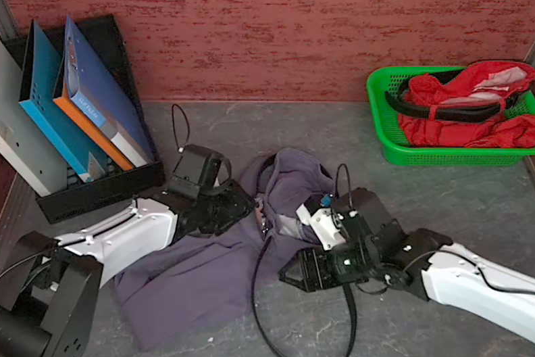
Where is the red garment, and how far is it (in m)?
(418, 88), 1.193 m
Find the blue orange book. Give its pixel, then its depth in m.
(90, 100), 0.844 m
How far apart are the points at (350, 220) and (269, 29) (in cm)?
57.5
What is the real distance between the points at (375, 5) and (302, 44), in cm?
18.1
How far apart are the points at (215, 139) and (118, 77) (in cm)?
26.3
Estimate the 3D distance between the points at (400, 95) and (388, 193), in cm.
25.4
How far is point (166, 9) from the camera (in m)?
1.05
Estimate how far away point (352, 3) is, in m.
1.05
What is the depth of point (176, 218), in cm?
66.3
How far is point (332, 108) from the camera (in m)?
1.23
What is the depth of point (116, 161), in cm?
98.0
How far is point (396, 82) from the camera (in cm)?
119.6
